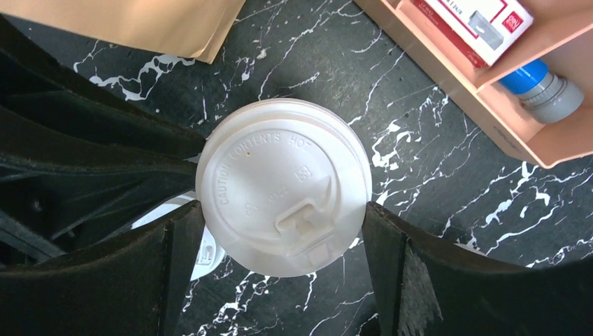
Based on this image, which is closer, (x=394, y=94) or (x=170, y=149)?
(x=170, y=149)

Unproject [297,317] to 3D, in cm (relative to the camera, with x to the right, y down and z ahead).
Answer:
(0.0, 15.1, 31.2)

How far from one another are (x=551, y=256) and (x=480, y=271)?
12.33 inches

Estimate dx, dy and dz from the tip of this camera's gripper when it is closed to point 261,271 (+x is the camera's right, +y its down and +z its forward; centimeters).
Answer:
(-1.0, 3.3, 0.2)

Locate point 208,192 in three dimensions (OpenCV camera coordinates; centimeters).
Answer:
(-4.1, 1.0, 14.2)

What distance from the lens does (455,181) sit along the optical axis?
0.27m

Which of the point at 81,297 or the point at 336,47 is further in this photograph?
the point at 336,47

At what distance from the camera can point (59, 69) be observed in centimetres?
12.4

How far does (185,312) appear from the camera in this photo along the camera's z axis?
0.31m

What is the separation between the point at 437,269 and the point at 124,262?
0.08 m

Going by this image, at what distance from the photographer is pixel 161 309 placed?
10.2 centimetres

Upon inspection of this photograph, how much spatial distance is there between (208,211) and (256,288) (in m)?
0.19

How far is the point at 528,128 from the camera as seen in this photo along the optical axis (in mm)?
252

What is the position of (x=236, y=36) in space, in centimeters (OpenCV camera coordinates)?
(-4.8, -10.7, 24.2)

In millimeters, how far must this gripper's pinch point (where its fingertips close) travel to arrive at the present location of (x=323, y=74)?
141

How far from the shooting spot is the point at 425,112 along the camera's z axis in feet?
0.83

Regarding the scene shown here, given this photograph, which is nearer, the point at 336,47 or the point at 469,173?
the point at 336,47

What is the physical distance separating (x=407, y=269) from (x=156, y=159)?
0.12 meters

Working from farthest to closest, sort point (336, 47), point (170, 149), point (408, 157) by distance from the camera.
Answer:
point (408, 157) > point (336, 47) > point (170, 149)

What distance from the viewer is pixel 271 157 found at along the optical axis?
0.14 metres

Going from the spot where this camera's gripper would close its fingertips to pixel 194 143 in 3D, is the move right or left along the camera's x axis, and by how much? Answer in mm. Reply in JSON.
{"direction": "left", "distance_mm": 52}

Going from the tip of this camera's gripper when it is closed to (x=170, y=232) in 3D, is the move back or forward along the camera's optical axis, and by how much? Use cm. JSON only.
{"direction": "back", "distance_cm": 4.0}

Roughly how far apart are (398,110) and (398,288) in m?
0.19

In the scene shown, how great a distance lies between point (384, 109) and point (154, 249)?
0.694 ft

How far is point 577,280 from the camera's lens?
0.134ft

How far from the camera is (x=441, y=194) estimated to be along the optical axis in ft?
0.90

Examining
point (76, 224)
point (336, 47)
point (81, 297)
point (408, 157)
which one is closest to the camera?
point (81, 297)
